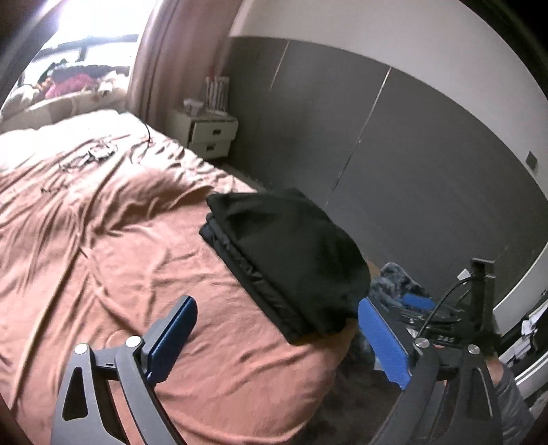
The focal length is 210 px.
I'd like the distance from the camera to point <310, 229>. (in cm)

41.0 cm

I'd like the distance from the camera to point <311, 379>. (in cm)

26.0 cm

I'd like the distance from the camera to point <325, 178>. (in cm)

127.2 cm

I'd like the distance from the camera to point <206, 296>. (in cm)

31.2 cm

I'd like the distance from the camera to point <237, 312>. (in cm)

31.1 cm

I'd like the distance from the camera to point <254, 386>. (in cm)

23.1 cm

